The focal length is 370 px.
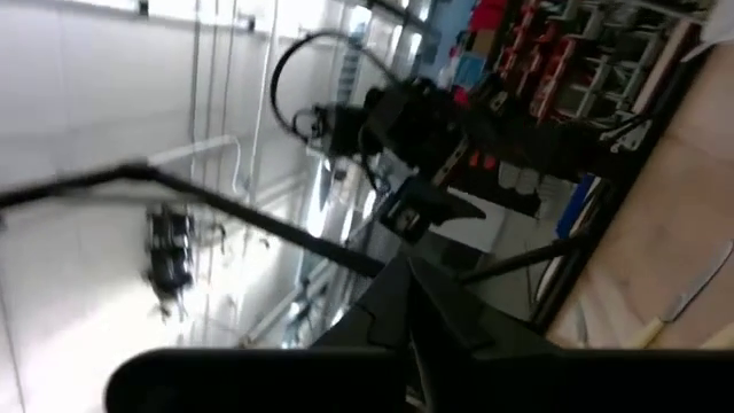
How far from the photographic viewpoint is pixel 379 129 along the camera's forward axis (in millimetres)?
376

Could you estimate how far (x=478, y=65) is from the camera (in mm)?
2210

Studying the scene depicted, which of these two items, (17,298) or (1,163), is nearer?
(1,163)

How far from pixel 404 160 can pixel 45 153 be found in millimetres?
2367

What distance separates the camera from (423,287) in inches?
3.27

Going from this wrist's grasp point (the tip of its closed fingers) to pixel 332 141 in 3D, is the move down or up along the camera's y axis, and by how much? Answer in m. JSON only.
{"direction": "up", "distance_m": 0.094}

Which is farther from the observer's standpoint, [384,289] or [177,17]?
[177,17]

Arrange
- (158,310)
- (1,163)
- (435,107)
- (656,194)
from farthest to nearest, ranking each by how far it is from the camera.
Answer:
(158,310), (1,163), (656,194), (435,107)

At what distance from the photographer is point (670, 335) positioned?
15.21 inches

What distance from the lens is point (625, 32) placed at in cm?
192.2

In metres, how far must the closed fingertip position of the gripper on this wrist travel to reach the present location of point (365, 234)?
5.04

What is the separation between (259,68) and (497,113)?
10.316 feet

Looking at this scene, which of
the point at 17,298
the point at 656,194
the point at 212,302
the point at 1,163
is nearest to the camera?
the point at 656,194

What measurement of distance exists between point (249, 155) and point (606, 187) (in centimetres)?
324.6

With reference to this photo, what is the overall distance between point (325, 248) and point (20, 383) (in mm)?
2659

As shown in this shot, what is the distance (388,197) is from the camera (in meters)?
0.37

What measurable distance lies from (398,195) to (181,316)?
11.523ft

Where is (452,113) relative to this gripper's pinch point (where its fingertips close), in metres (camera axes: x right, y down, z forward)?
(0.071, -0.113, 0.251)

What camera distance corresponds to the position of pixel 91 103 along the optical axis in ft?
6.75

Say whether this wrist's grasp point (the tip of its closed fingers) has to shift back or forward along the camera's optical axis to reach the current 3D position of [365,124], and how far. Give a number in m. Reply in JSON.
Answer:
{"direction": "forward", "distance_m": 0.283}

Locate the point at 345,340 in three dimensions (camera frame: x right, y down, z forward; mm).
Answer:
(-4, 21, 60)

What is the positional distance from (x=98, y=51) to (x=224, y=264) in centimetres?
208.8

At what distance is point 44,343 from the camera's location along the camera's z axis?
2.29 metres

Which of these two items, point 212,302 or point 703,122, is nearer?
point 703,122

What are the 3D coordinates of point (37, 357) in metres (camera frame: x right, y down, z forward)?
(-2.054, 0.913, 2.287)

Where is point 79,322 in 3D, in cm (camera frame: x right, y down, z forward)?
(-192.8, 75.3, 245.6)

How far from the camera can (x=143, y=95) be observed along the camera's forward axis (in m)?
2.31
